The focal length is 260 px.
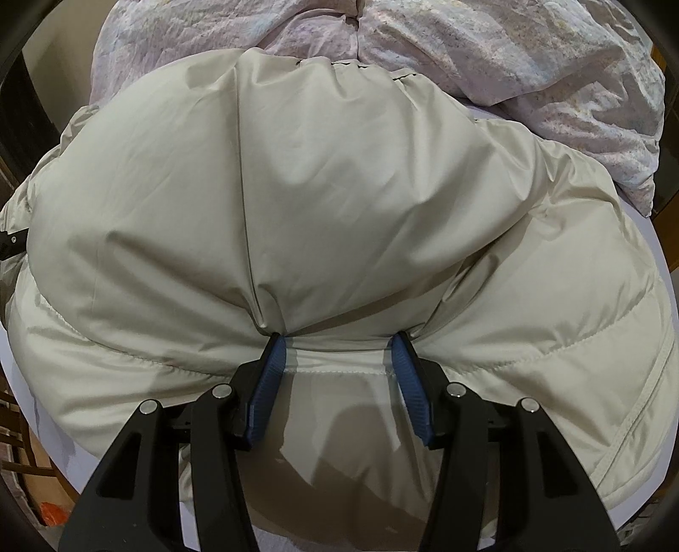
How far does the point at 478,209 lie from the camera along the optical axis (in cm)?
8.5

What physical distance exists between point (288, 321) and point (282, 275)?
2.2 cm

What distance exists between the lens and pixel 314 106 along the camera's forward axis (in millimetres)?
81

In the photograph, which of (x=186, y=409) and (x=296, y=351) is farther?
(x=296, y=351)

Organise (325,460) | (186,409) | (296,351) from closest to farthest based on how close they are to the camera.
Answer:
(186,409) → (325,460) → (296,351)

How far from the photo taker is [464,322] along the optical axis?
0.347ft

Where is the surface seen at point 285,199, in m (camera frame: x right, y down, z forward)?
(-0.018, -0.026, 0.083)

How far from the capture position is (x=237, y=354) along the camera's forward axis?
105 millimetres

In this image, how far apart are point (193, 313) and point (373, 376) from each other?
82mm

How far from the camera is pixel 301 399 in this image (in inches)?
3.98

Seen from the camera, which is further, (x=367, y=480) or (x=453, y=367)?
(x=453, y=367)

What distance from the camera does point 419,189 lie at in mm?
78

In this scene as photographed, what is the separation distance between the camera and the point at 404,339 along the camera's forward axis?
0.105 metres

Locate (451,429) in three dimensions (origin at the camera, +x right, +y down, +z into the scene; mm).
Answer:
(33, 44, 62)

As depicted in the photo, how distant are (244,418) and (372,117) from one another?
108mm

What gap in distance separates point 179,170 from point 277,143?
4.1 cm

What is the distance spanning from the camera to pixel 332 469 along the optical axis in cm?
8.5

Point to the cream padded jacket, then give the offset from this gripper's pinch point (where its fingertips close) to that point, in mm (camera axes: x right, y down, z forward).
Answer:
[339,178], offset (-1, -68, -50)
